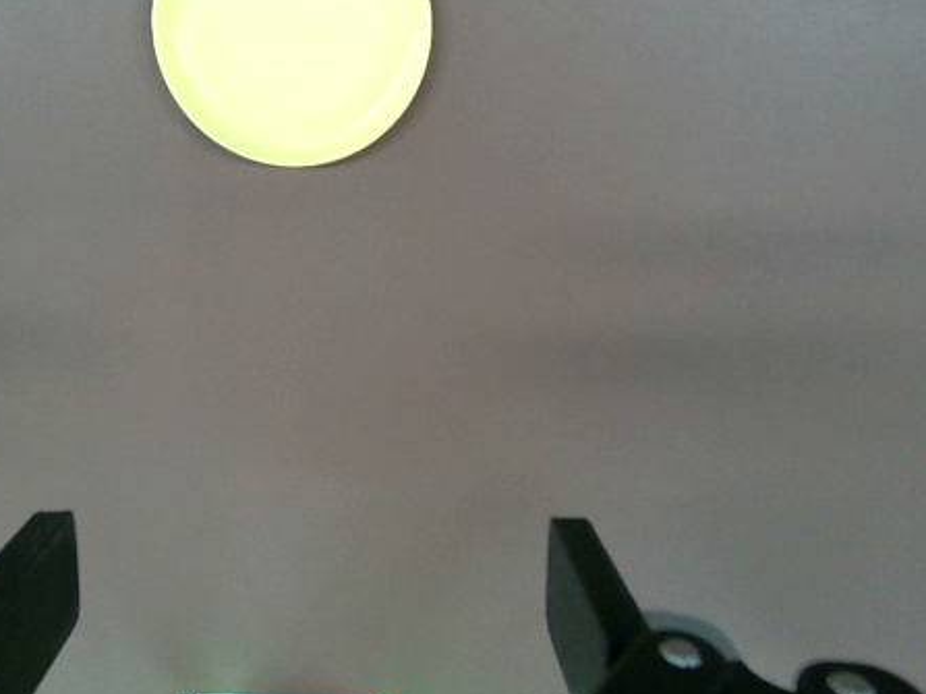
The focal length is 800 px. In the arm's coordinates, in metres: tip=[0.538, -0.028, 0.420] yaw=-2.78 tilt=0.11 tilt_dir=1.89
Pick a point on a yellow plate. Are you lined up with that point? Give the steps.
Yellow plate: at (293, 15)
Going straight down, the gripper lands at: (355, 196)
Error right in the image ≈ -0.039 m
Error up in the image ≈ 0.126 m
Image right, in the arm's axes = (cos(yaw), sin(yaw)) = (cos(-2.78), sin(-2.78)) = (-0.935, -0.354)
Image up, in the arm's axes = (-sin(yaw), cos(yaw)) = (0.354, -0.935)
Move = error right × image right + error up × image up = -0.039 × (-0.935, -0.354) + 0.126 × (0.354, -0.935) = (0.081, -0.104) m
Goal = tip + move = (0.538, -0.028) + (0.081, -0.104) = (0.619, -0.132) m
Length of the move = √(0.081² + (-0.104)²) = 0.132 m
Lined up (within 0.02 m)? 0.132 ≥ 0.02, so no
